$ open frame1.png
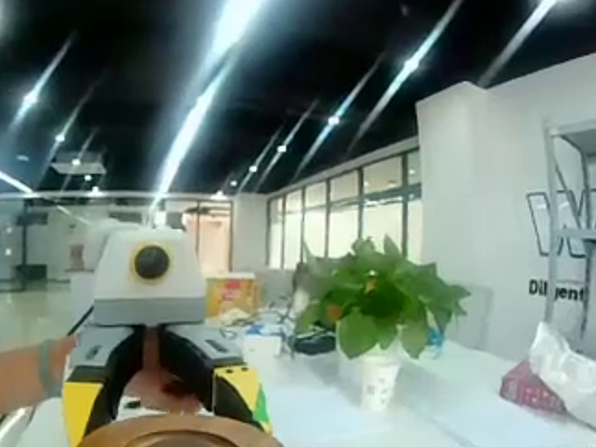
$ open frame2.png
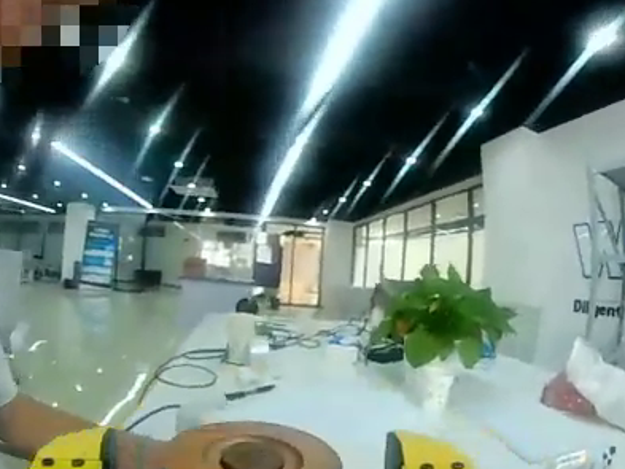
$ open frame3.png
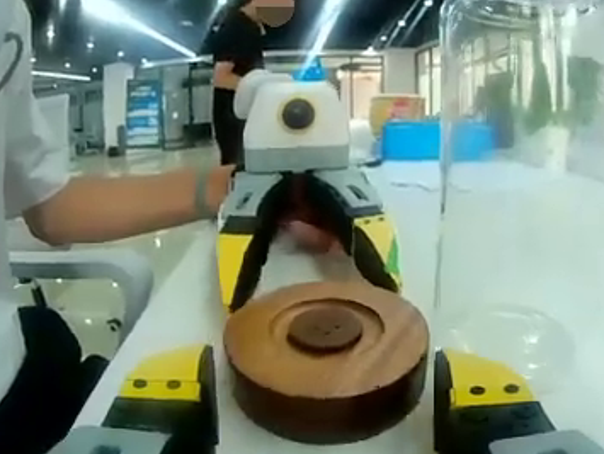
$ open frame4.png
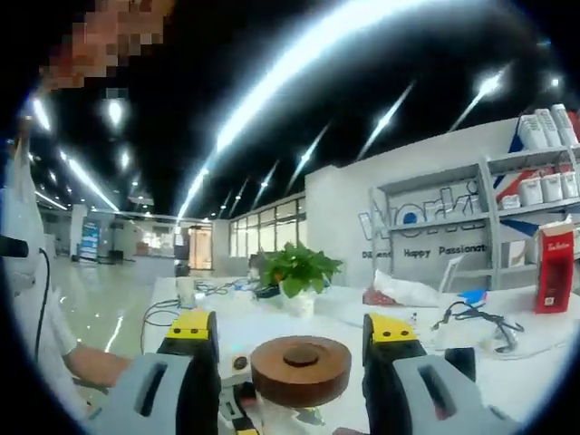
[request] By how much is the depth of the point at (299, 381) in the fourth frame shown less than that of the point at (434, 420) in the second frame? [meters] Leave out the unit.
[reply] 0.45
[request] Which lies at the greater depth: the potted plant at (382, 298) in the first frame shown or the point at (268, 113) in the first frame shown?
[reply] point at (268, 113) in the first frame shown
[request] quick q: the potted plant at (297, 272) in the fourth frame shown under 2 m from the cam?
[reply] Yes.
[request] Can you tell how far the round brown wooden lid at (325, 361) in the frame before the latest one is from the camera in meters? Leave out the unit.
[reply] 0.10
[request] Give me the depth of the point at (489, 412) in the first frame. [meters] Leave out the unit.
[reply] 0.60
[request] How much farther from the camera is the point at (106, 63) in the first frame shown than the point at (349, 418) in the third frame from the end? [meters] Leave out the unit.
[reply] 2.60
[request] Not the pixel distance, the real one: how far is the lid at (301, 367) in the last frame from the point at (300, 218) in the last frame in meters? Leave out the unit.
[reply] 4.72
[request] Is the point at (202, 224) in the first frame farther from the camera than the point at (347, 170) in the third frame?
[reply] Yes.
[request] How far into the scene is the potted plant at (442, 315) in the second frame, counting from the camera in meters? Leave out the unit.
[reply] 0.71
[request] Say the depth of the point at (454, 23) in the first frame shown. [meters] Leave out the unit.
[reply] 2.73
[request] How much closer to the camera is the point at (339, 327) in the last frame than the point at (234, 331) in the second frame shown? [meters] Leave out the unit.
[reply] 0.30
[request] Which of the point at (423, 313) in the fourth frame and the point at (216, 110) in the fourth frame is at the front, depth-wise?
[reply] point at (423, 313) in the fourth frame
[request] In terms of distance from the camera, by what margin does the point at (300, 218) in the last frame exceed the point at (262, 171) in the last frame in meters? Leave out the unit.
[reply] 0.64
